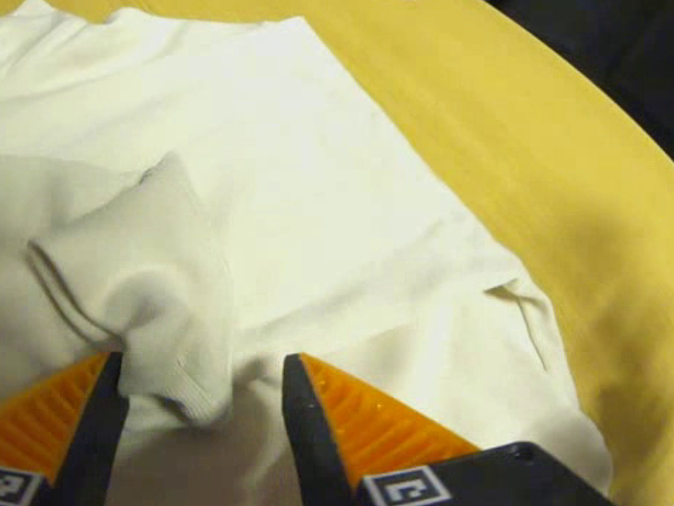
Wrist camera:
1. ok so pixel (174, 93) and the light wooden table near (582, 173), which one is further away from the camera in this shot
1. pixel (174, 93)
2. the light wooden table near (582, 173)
2
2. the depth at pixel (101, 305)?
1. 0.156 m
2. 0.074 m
1
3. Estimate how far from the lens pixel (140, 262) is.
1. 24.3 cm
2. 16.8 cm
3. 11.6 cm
2
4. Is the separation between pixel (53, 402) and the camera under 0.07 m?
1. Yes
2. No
2
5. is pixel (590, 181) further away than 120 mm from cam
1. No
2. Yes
2
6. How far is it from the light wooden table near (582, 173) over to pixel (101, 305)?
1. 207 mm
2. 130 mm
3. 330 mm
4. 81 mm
3
